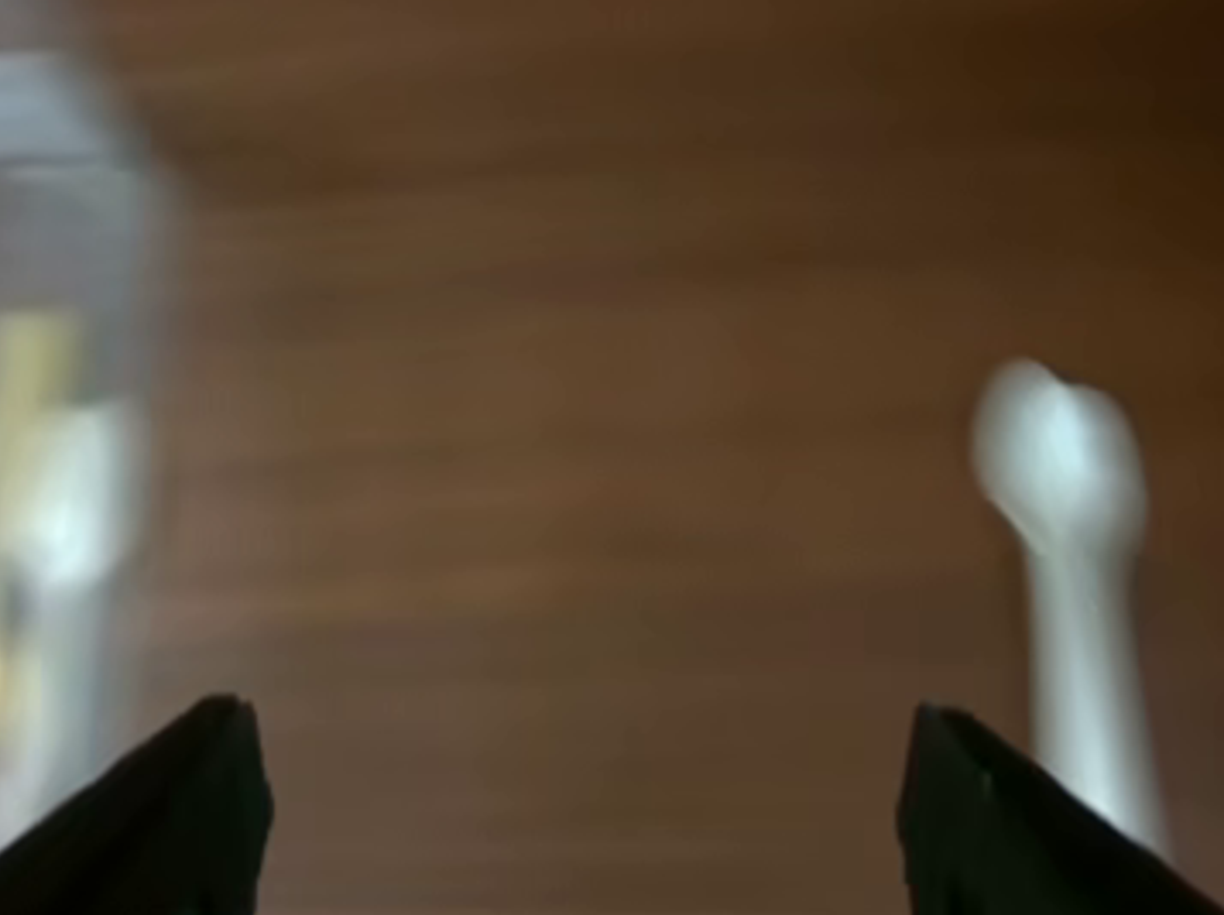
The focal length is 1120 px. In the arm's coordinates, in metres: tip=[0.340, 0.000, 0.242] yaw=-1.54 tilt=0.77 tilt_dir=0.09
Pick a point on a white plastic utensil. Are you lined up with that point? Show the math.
White plastic utensil: at (1057, 454)
Going straight down, the gripper lands at: (631, 741)
Error right in the image ~ 0.136 m
Error up in the image ~ 0.087 m
Image right, in the arm's axes = (cos(yaw), sin(yaw)) = (cos(-1.54), sin(-1.54)) = (0.031, -1.000)
Image up, in the arm's axes = (-sin(yaw), cos(yaw)) = (1.000, 0.031)
Move = error right * image right + error up * image up = 0.136 * (0.031, -1.000) + 0.087 * (1.000, 0.031) = (0.091, -0.133) m
Target = tip + move = (0.340, 0.000) + (0.091, -0.133) = (0.431, -0.133) m
Length of the move = sqrt(0.091**2 + (-0.133)**2) = 0.161 m
Lined up (within 0.02 m)? 0.161 >= 0.02, so no
